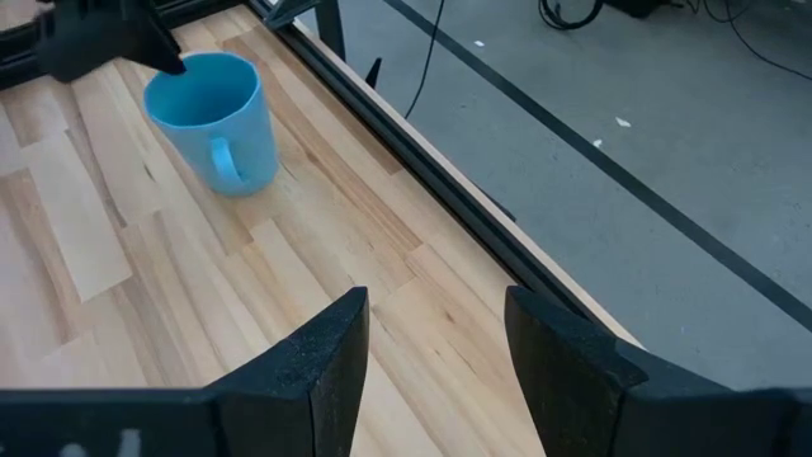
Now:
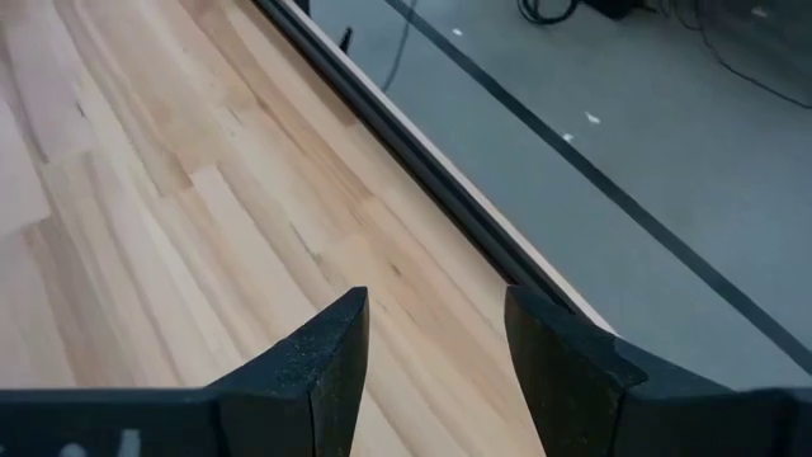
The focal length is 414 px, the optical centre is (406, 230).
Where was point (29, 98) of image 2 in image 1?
[105, 165]
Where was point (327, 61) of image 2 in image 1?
[367, 108]
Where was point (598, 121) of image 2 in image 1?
[628, 124]
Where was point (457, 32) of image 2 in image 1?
[479, 43]
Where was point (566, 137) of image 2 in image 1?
[596, 143]
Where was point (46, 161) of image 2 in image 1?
[124, 225]
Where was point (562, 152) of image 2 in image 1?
[593, 160]
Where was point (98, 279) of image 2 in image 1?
[177, 337]
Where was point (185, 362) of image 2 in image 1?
hidden
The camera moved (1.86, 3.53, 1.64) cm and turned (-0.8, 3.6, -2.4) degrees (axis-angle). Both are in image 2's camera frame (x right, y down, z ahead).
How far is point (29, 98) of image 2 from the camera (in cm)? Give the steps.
Match in image 1: (105, 165)
Lens distortion: small
Without the rotation = (105, 165) rotated by (0.8, -3.6, 2.4) degrees = (66, 142)
Shift in y = 142 - 98 = 44 px
Pixels from centre = 142 - 230 = -88 px
Depth = (focal length * move down - pixels from centre * move ahead) / shift = (414 * 3.53 - (-88) * 1.64) / 44 = (1461.42 - (-144.32)) / 44 = 1605.74 / 44 = 36.5 cm
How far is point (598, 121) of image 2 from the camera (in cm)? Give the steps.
Match in image 1: (628, 124)
Lens distortion: small
Without the rotation = (628, 124) rotated by (0.8, -3.6, 2.4) degrees = (600, 130)
Shift in y = 130 - 121 = 9 px, too small to triangulate
Estimated depth: about 171.4 cm
